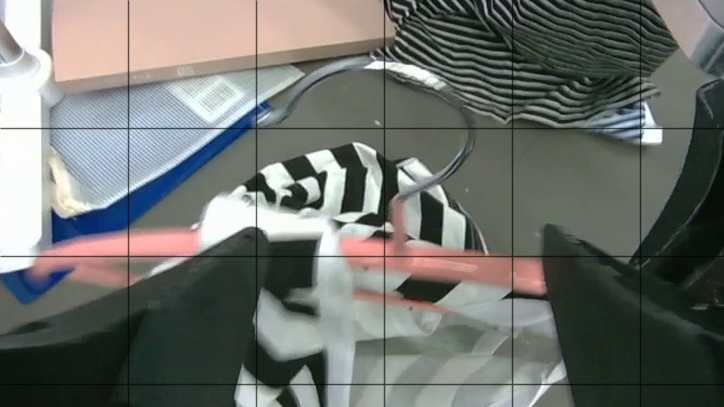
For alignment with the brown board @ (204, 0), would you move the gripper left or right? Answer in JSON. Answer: {"value": "left"}
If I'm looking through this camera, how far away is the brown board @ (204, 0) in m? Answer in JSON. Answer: {"value_m": 0.486}
